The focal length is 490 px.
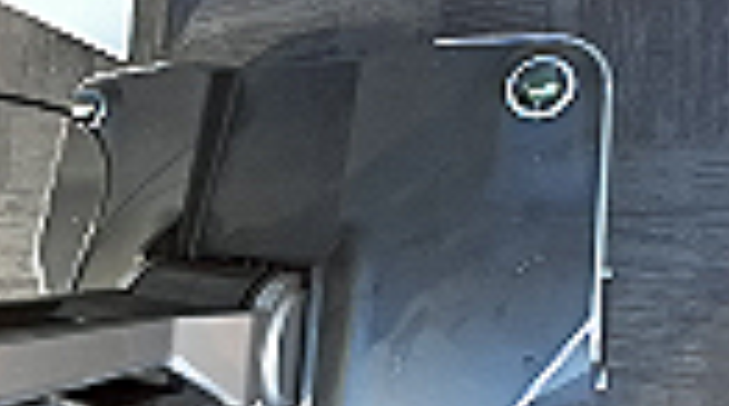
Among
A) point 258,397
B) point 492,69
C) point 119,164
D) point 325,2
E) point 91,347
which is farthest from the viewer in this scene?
point 325,2

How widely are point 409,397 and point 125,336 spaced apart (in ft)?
0.805

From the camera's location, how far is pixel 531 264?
41.1 cm

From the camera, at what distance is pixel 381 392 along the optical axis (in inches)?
16.54

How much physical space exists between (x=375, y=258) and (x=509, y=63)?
214 millimetres

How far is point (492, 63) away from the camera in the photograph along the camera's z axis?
1.510ft

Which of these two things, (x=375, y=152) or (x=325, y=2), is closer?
(x=375, y=152)

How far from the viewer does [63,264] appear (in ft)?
1.906

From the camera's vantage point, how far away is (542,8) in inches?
28.33

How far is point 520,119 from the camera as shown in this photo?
0.440 meters

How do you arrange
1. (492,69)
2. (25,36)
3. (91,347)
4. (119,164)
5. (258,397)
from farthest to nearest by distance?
(25,36) → (119,164) → (492,69) → (258,397) → (91,347)

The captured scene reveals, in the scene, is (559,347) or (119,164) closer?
(559,347)

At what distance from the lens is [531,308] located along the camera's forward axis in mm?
403

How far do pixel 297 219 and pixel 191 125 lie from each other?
0.580ft

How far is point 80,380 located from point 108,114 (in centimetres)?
45.8

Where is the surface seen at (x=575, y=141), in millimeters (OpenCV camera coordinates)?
(176, -51, 422)

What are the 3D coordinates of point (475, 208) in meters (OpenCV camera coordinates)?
(0.097, 0.005, 0.435)

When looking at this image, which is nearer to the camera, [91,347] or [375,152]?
[91,347]

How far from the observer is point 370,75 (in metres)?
0.503

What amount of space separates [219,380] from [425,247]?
20.8 cm

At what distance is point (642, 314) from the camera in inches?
25.24

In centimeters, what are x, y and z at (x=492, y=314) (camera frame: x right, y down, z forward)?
(10.7, 9.4, 41.0)

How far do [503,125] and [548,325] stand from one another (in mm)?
176
